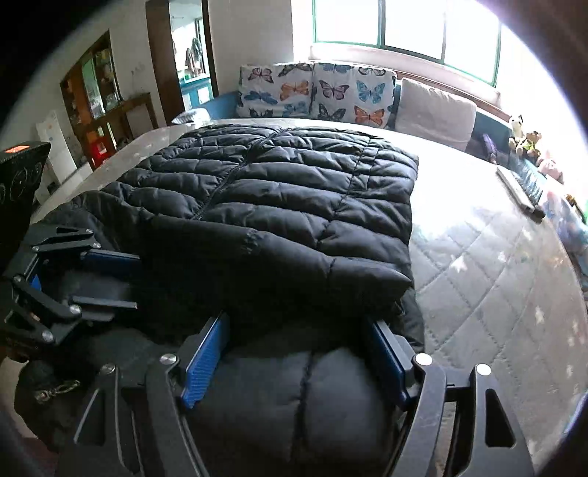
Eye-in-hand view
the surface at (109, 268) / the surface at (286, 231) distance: 14.8 cm
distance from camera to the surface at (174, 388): 5.8 cm
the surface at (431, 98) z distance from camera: 94.5 cm
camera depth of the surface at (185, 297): 13.6 cm
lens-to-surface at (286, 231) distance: 17.5 cm
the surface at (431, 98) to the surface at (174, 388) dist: 157.6 cm
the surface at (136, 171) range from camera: 26.0 cm
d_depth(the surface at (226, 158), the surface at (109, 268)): 14.4 cm
